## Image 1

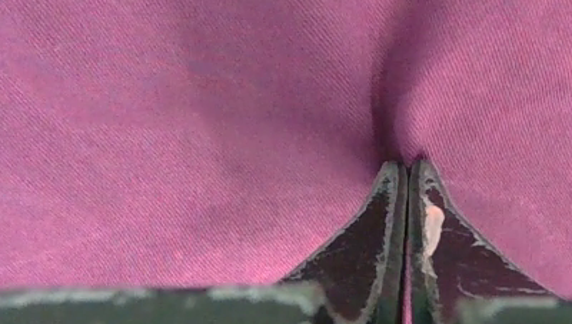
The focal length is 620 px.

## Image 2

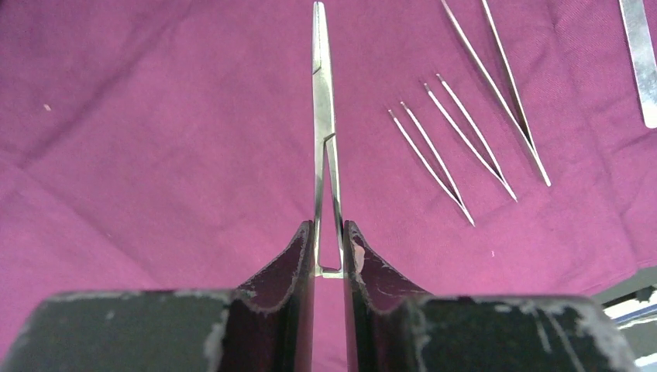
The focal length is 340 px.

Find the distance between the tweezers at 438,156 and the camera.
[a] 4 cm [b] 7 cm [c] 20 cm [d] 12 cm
[c]

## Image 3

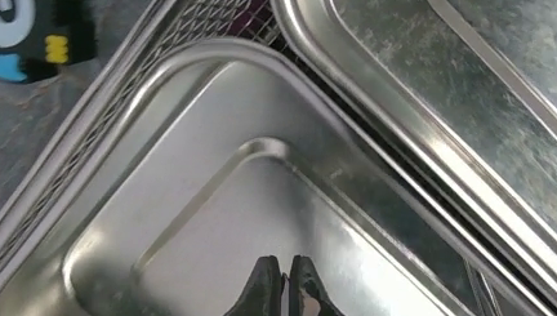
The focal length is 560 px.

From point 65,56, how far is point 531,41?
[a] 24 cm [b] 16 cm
[b]

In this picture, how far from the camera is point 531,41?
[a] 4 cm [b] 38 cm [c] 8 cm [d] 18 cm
[d]

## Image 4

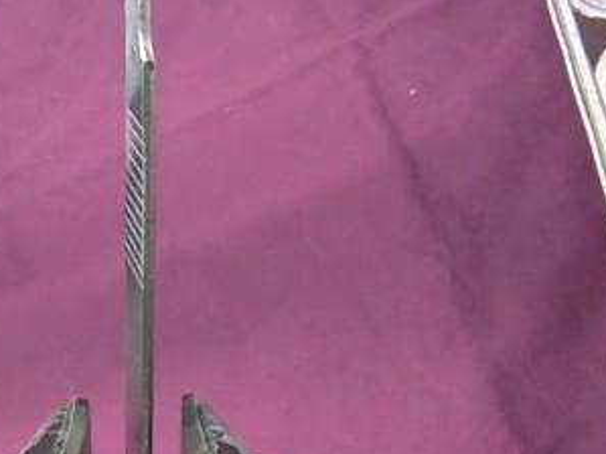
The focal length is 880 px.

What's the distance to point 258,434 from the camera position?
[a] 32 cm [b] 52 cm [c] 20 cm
[a]

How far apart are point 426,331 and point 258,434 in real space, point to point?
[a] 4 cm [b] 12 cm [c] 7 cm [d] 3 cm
[c]

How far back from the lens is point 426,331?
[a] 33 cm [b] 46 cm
[a]

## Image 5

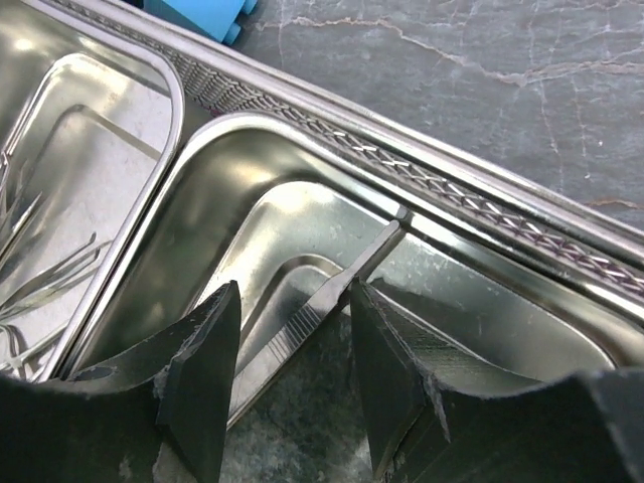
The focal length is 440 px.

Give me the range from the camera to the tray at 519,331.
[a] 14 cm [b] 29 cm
[a]

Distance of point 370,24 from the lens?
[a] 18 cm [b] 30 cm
[a]

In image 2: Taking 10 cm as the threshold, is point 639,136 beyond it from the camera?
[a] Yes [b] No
[a]

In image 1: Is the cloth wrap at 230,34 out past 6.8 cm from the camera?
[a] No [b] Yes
[b]

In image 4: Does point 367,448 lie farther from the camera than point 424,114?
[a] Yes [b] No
[b]

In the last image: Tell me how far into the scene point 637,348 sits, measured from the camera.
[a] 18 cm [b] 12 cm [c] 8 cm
[b]

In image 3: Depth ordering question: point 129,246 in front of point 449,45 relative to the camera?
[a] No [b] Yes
[a]

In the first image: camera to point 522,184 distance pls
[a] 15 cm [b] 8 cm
[a]

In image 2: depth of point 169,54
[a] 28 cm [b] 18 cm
[b]

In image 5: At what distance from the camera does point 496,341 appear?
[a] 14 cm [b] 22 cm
[a]

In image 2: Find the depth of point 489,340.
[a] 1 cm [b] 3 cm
[b]

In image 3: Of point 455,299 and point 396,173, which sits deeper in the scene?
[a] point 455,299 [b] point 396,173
[a]

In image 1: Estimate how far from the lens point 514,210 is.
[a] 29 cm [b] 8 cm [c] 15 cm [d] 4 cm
[c]

